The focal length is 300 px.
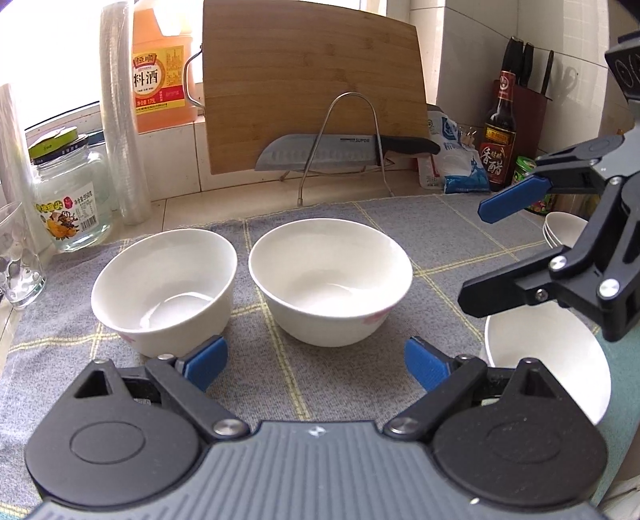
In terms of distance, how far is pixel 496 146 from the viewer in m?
0.464

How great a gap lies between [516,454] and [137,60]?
493mm

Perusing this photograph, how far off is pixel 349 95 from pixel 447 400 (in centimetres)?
41.1

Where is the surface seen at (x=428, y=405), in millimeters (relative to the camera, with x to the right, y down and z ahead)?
(29, 35, 69)

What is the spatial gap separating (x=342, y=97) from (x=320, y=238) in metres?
0.244

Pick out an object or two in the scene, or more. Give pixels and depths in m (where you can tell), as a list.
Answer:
- grey mat [420,240]: 0.342 m
- cutting board [312,84]: 0.350 m
- wire rack [321,135]
- dark sauce bottle [499,132]: 0.446 m
- pink-flowered bowl [330,282]: 0.263 m
- green-lidded tub [525,167]

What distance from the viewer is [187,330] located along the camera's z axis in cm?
16.4

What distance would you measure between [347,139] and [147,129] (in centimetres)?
28.8

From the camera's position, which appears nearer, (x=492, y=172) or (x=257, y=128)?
(x=257, y=128)

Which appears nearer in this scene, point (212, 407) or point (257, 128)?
point (212, 407)

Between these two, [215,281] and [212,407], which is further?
[215,281]

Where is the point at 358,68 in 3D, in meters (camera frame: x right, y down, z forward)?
(0.060, -0.295, 0.369)

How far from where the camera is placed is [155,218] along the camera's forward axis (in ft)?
1.202

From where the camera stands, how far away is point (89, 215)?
11.32 inches

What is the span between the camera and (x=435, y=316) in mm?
245

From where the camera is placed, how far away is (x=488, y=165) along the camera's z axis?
494 mm

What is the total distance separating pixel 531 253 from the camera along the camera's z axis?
1.113ft

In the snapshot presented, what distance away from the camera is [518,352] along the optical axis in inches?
8.14
